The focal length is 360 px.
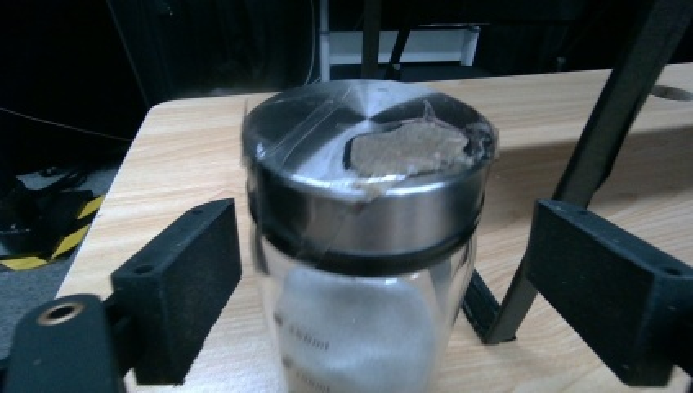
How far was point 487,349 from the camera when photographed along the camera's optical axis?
0.136 meters

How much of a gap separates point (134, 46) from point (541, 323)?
115.3cm

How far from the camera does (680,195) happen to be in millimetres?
225

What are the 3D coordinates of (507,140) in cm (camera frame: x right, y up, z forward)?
(12.6, 4.5, 27.8)

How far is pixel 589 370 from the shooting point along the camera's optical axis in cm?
13.1

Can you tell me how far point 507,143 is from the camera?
0.900 ft

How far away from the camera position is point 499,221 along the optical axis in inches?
7.80

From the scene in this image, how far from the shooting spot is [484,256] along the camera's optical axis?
177mm

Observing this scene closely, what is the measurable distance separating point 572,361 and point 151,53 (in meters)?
1.148

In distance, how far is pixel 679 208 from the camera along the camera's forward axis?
0.214m

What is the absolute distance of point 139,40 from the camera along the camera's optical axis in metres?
0.957

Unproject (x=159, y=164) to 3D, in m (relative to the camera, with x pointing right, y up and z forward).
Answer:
(-0.118, 0.021, 0.223)

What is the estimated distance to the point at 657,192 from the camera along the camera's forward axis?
226 millimetres

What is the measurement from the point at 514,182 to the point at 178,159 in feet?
0.713

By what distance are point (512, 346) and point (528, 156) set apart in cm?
16.4

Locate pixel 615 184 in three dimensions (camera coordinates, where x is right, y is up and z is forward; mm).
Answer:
(176, 8, 230)
